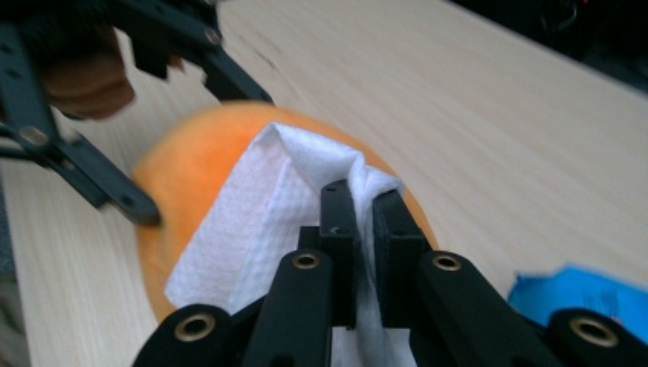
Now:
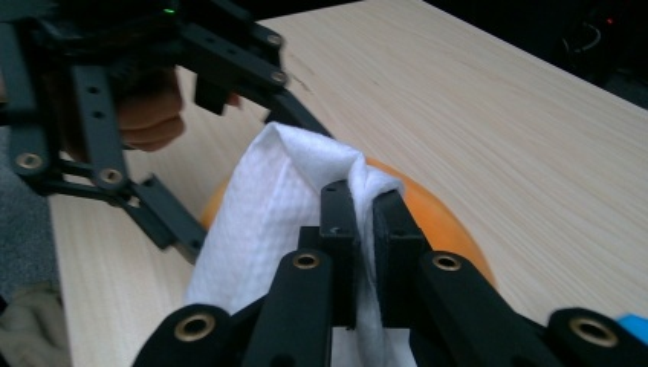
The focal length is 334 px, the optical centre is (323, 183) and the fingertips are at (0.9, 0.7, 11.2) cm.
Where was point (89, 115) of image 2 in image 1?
[4, 75]
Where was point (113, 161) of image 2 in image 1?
[36, 121]
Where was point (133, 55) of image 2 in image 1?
[52, 14]
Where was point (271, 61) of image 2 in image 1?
[207, 22]
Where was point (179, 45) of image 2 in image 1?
[103, 2]
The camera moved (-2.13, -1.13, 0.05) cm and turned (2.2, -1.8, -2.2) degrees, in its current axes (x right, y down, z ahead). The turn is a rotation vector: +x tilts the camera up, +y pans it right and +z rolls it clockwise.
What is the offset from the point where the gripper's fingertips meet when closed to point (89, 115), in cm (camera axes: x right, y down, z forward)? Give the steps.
In image 1: (4, 75)
Lens distortion: small
With the camera's turn undone = (4, 75) rotated by (-2.2, 1.8, 2.2) degrees = (31, 80)
Shift in x = 31 - 89 = -58 px
Pixels from centre = 31 - 323 = -292 px
Depth = (focal length · move right - pixels from centre · move ahead) / shift = (334 · (-2.13) - (-292) · 0.05) / (-58) = (-711.42 - (-14.6)) / (-58) = -696.82 / (-58) = 12.0 cm
Right of the camera = (x - centre x) · depth / focal length = (89 - 323) · 12.0 / 334 = -8.4 cm
Down from the camera = (y - centre y) · depth / focal length = (115 - 183) · 12.0 / 334 = -2.4 cm
From the fingertips = (right, down, depth) - fingertips = (-8.4, -2.4, 12.0) - (0.9, 0.7, 11.2) = (-9.3, -3.1, 0.8) cm
Between the fingers? no
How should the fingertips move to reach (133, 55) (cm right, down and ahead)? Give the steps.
In image 1: (52, 14)
Lens distortion: small
With the camera's turn undone = (52, 14) rotated by (-2.2, 1.8, 2.2) degrees = (80, 24)
Shift in x = 80 - 133 = -53 px
Pixels from centre = 80 - 323 = -243 px
Depth = (focal length · move right - pixels from centre · move ahead) / shift = (334 · (-2.13) - (-243) · 0.05) / (-53) = (-711.42 - (-12.15)) / (-53) = -699.27 / (-53) = 13.2 cm
Right of the camera = (x - centre x) · depth / focal length = (133 - 323) · 13.2 / 334 = -7.5 cm
Down from the camera = (y - centre y) · depth / focal length = (55 - 183) · 13.2 / 334 = -5.1 cm
From the fingertips = (right, down, depth) - fingertips = (-7.5, -5.1, 13.2) - (0.9, 0.7, 11.2) = (-8.4, -5.8, 2.0) cm
Between the fingers? no
